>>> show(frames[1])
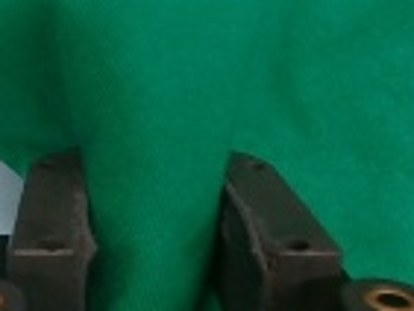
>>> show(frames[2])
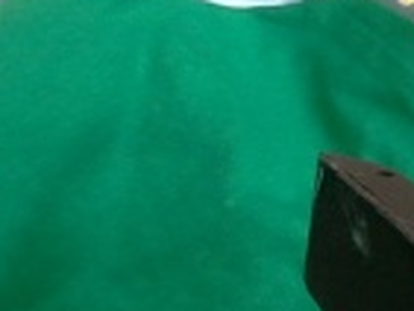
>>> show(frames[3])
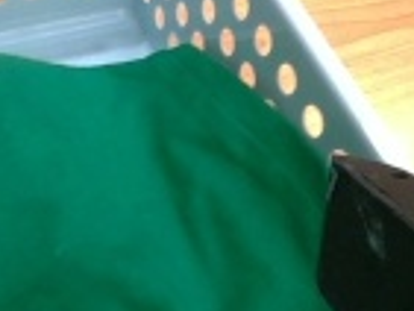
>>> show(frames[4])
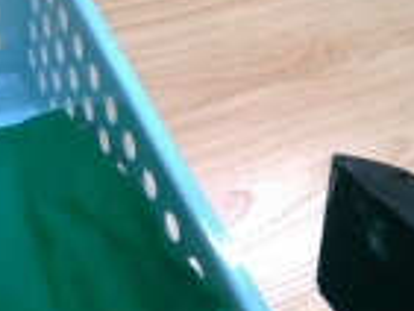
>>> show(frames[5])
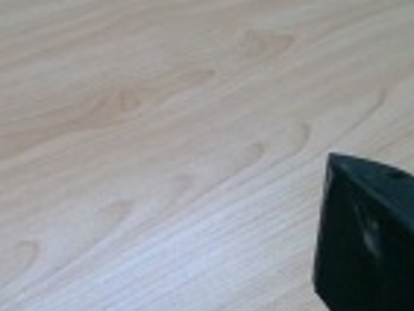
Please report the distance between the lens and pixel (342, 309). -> approximately 0.099 m
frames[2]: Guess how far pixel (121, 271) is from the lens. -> approximately 0.156 m
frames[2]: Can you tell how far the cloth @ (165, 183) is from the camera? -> approximately 0.161 m
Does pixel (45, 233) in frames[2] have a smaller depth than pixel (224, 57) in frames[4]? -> yes
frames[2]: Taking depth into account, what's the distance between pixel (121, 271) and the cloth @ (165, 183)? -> approximately 0.025 m
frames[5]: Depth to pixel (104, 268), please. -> approximately 0.271 m
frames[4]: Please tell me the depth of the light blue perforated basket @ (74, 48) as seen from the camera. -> approximately 0.215 m
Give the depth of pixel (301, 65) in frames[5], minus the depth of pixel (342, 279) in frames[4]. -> 0.297 m
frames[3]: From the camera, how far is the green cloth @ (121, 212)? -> approximately 0.185 m
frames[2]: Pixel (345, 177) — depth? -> approximately 0.096 m
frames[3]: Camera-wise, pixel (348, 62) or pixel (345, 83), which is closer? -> pixel (345, 83)
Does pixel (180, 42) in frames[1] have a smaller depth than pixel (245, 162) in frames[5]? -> yes
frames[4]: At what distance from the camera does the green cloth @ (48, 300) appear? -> approximately 0.189 m
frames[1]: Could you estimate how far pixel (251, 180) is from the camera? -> approximately 0.097 m
